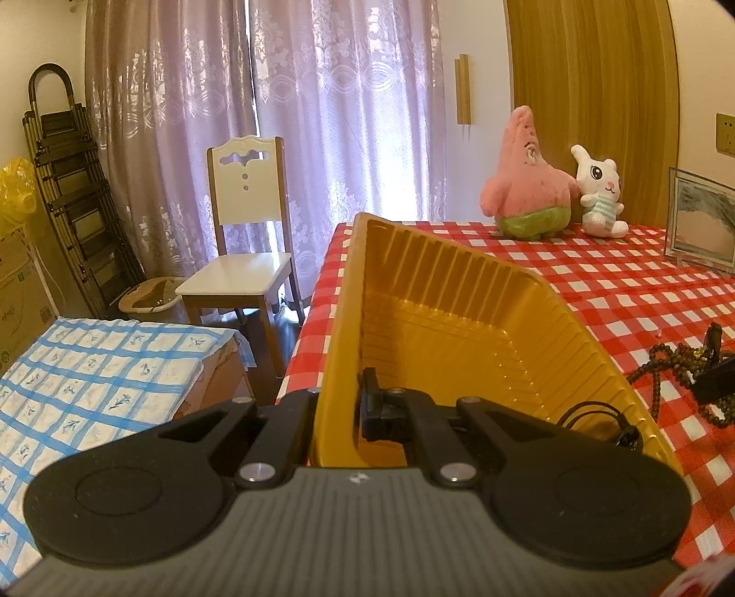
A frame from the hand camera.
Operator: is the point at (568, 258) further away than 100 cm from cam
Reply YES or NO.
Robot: NO
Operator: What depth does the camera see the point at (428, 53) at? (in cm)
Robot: 113.3
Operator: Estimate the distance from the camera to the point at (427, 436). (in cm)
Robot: 7.2
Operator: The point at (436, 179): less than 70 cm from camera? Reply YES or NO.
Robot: NO
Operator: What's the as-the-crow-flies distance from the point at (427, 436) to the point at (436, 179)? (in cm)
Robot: 143.9
